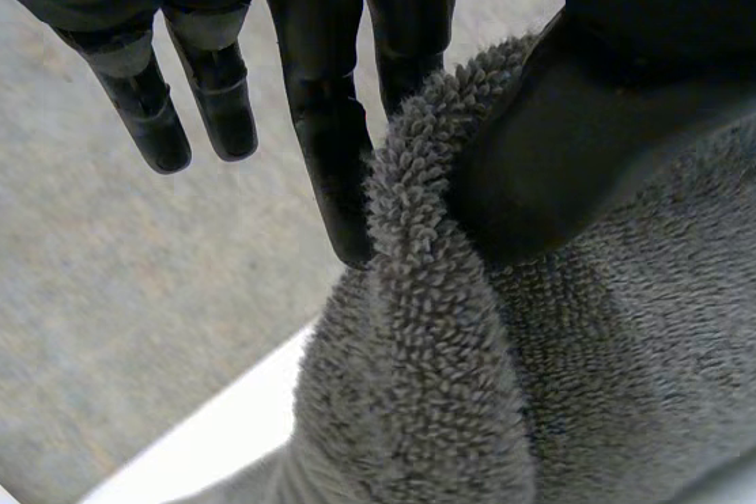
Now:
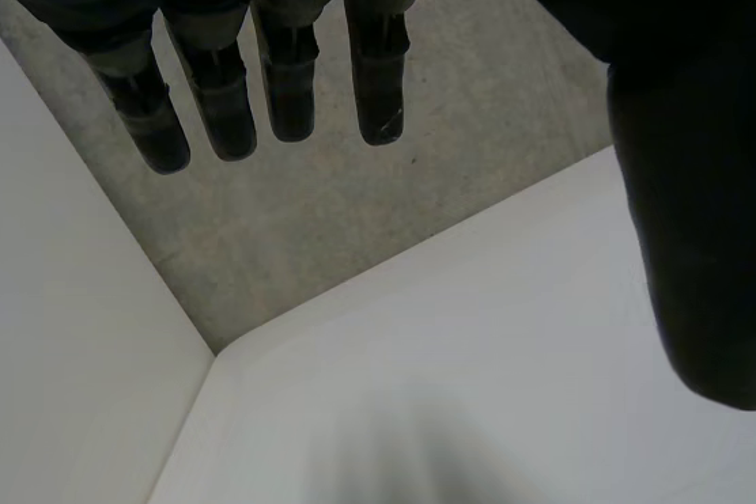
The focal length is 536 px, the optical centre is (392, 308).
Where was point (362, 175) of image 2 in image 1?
[198, 290]
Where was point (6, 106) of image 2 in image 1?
out of view
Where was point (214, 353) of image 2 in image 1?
out of view
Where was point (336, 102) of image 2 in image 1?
[155, 219]
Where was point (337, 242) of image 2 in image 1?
[183, 366]
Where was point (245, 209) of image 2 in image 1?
[66, 350]
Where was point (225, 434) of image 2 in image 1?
out of view
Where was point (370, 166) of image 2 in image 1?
[205, 278]
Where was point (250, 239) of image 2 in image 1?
[78, 382]
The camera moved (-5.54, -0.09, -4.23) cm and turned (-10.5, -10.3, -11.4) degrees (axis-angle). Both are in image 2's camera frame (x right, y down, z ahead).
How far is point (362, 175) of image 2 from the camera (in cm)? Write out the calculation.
Same point in image 1: (198, 290)
Lens distortion: small
Corrected for the turn = (198, 290) rotated by (10.5, 10.3, 11.4) degrees = (314, 165)
Parallax in x = 314 - 362 = -48 px
Pixels from centre = 314 - 392 = -78 px
Depth = (focal length * move right - pixels from centre * move ahead) / parallax = (536 * (-5.54) - (-78) * (-4.23)) / (-48) = (-2969.44 - 329.94) / (-48) = -3299.38 / (-48) = 68.7 cm
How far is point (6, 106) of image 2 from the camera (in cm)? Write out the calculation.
Same point in image 1: out of view, so can't triangulate
Depth by eye ~ 52.3 cm
